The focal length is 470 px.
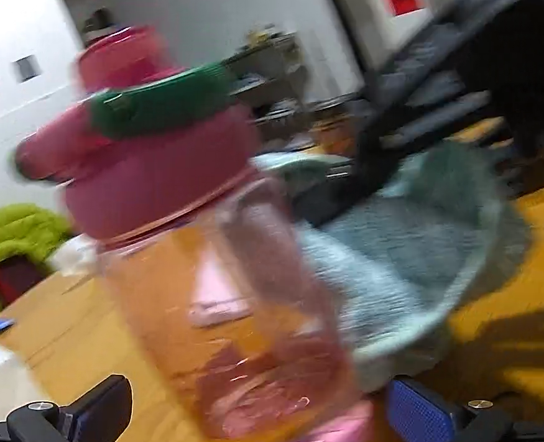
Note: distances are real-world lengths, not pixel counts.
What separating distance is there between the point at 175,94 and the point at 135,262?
0.049 metres

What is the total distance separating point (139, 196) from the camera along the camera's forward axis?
0.401 ft

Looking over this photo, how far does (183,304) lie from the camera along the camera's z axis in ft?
0.441

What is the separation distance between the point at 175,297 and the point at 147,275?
1.1cm

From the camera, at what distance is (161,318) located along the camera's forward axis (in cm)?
13.6

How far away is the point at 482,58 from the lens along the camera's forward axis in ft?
0.452

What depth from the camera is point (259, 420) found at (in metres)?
0.148

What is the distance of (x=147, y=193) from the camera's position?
122 mm

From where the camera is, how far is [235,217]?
0.433ft

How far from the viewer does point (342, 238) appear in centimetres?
21.8

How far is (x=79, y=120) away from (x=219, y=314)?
0.070 metres

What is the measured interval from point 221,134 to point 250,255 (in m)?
0.036

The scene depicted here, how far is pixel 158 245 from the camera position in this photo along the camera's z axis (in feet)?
0.418

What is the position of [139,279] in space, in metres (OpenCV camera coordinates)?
(-0.039, 0.017, 0.132)

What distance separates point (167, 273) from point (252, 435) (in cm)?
6.7

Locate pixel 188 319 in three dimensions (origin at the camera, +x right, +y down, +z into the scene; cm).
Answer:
(-2.5, 2.9, 13.6)

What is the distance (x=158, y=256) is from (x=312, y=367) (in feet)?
0.211

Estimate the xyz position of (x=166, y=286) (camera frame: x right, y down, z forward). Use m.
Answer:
(-0.031, 0.019, 0.132)
